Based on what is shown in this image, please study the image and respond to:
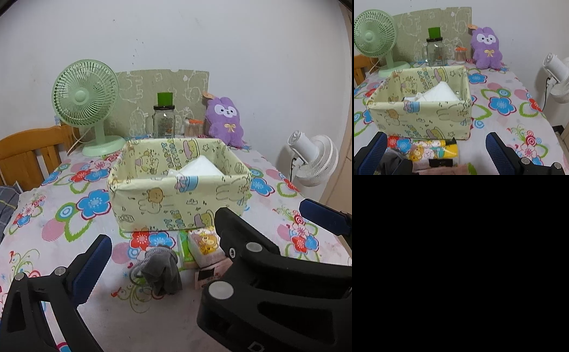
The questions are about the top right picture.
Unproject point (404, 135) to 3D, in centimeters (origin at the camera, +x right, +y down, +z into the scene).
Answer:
(-11.5, 10.0, 23.6)

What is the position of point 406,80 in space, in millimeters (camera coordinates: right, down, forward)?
(-148, -20, 333)

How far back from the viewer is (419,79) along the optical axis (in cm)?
33.2

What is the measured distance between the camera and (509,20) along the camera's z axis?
602 mm

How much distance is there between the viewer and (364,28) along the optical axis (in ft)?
1.188

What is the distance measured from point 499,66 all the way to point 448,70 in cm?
31.8

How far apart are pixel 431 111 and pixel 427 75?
150mm

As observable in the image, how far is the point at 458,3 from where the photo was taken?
55.5 centimetres

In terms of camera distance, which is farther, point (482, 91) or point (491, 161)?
point (482, 91)

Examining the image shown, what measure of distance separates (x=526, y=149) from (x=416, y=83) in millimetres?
315

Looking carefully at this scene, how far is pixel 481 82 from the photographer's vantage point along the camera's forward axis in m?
0.463

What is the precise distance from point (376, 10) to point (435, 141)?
49.7 centimetres

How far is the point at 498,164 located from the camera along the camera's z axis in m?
0.085

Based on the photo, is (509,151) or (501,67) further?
(501,67)

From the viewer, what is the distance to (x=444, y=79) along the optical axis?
33.5cm

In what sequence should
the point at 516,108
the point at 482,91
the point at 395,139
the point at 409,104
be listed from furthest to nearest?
the point at 482,91, the point at 516,108, the point at 395,139, the point at 409,104

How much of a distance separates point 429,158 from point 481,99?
0.809ft

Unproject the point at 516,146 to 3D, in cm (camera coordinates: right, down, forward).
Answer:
(11.8, 11.6, 23.1)

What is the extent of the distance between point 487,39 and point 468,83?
0.389 metres

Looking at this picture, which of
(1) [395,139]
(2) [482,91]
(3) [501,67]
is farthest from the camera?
(3) [501,67]

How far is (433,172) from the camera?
0.154m

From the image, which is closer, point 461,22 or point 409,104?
point 409,104

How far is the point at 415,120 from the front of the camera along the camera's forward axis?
21.2 centimetres
